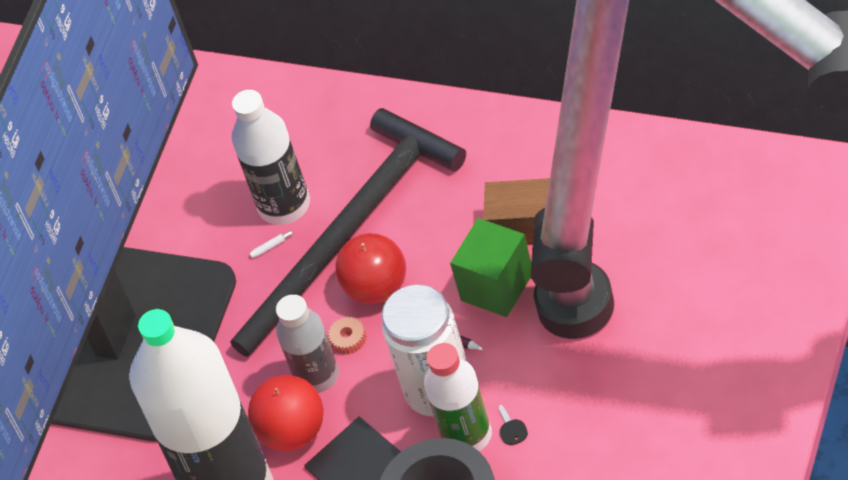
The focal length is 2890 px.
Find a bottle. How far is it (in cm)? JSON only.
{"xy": [305, 343], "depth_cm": 285.2}
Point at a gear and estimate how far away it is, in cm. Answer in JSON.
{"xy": [345, 329], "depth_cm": 295.1}
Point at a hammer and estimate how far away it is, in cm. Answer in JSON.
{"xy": [352, 216], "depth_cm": 301.3}
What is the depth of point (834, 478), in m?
3.544
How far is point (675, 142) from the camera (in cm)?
302.6
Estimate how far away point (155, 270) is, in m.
3.034
